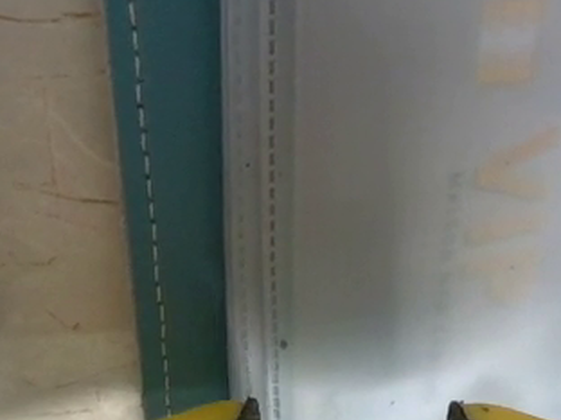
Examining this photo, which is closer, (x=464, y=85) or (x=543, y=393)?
(x=464, y=85)

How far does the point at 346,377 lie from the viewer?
0.324 feet

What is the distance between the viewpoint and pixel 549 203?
96mm

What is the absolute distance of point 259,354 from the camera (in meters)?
0.096

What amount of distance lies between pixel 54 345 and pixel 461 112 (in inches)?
2.39

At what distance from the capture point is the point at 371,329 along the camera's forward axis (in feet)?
0.316

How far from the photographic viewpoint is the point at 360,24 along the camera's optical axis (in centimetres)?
7.7

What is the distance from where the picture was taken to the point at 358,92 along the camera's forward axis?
0.080 meters

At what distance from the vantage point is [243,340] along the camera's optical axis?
0.317 ft

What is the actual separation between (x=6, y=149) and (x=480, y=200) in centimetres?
5.8

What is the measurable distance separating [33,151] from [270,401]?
0.045 meters

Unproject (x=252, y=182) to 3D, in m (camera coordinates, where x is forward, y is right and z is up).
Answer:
(0.085, -0.003, 0.003)

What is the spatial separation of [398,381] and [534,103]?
4.4cm

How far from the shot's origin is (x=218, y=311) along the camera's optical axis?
0.323 ft

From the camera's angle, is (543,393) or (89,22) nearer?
(89,22)

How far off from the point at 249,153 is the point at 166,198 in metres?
0.013

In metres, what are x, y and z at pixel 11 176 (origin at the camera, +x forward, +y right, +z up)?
(0.084, -0.031, 0.004)

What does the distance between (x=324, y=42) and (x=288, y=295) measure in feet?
0.108

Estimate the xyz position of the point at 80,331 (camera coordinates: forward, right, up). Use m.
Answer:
(0.097, -0.026, -0.016)

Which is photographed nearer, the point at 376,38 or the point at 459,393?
the point at 376,38

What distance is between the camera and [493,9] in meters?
0.080
